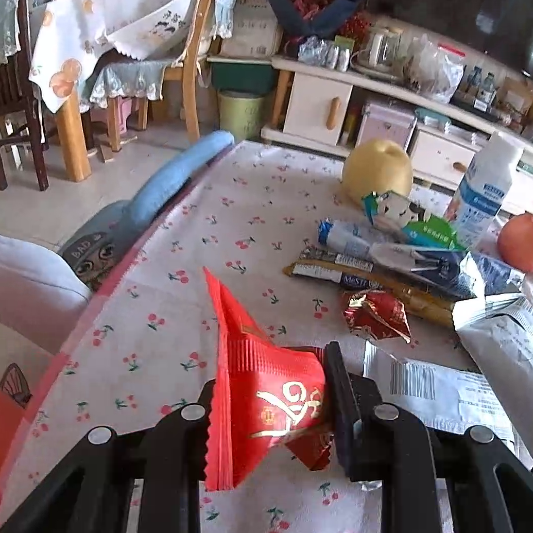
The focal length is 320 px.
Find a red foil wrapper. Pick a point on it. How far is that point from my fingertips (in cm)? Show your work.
Where the fingertips would meet: at (289, 355), depth ≈ 13.1 cm
Red foil wrapper: at (373, 314), depth ≈ 19.2 cm
Forward = object depth - fingertip depth = 19.2 - 13.1 = 6.1 cm
Right of the fingertips ≈ 5.2 cm
Down from the fingertips ≈ -0.9 cm
Total distance = √(forward² + right² + down²) = √(6.1² + 5.2² + (-0.9)²) = 8.1 cm
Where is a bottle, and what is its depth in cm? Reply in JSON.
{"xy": [479, 195], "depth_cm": 28.9}
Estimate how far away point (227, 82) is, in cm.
123.4
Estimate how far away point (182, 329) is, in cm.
20.5
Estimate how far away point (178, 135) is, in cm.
142.0
